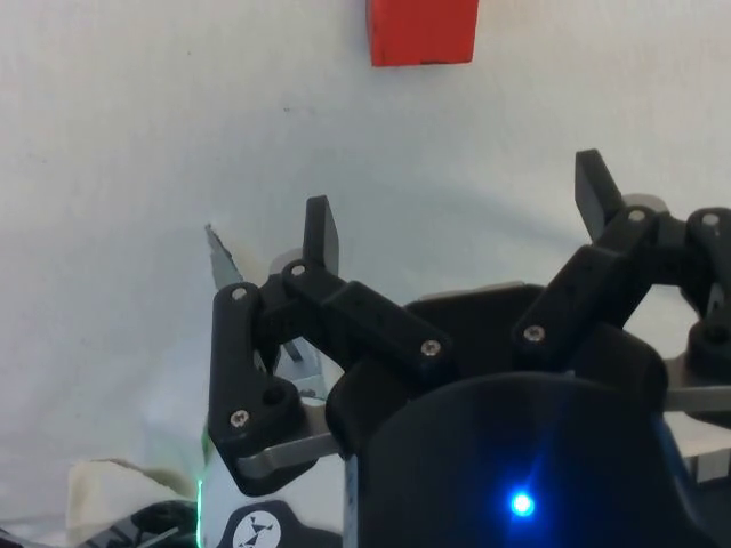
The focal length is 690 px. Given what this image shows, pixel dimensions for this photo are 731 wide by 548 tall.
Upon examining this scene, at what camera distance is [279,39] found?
14.76 inches

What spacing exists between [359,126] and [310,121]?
2.9 centimetres

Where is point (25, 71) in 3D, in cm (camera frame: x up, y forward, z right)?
(11.6, 37.8, -18.4)

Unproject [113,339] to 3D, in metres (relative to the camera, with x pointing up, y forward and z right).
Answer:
(-0.040, 0.531, -0.193)

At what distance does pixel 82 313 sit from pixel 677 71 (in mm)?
426

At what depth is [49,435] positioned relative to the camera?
613mm

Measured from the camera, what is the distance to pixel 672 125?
0.431 meters

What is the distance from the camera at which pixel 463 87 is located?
15.85 inches

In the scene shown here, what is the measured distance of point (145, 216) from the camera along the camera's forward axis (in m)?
0.451

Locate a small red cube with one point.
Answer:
(423, 31)

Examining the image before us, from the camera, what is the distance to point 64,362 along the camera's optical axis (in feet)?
1.793

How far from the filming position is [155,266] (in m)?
0.482

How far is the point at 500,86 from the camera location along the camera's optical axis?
404 mm

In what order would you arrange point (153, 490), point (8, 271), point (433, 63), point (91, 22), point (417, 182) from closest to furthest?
point (433, 63), point (91, 22), point (417, 182), point (8, 271), point (153, 490)

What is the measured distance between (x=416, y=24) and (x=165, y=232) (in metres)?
0.226

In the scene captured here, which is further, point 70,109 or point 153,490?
point 153,490

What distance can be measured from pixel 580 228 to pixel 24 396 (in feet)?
1.497

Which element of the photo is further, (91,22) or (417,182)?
(417,182)
